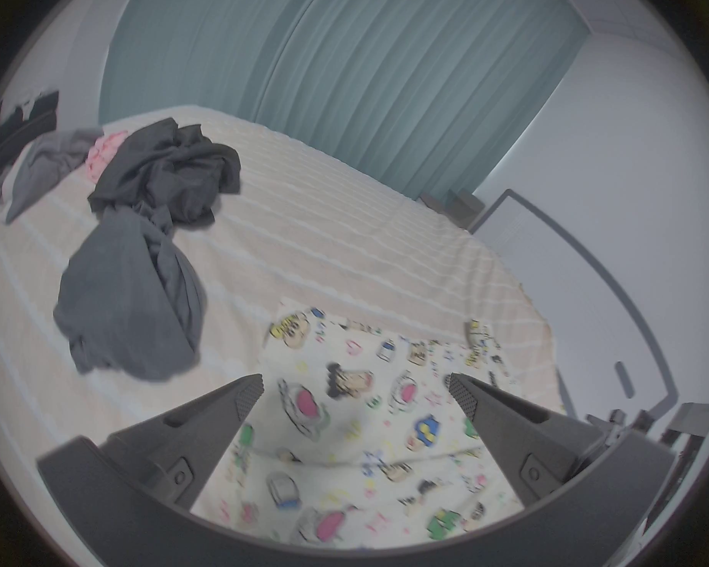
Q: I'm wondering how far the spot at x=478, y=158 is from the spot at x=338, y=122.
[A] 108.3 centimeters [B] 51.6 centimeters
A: A
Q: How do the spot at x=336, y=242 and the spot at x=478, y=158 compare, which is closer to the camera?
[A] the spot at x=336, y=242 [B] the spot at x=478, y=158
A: A
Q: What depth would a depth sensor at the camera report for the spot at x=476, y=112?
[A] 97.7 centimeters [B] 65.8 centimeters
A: A
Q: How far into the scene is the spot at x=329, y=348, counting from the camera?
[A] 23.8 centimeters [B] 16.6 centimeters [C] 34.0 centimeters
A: A
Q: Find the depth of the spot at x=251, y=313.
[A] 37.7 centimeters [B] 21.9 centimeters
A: B
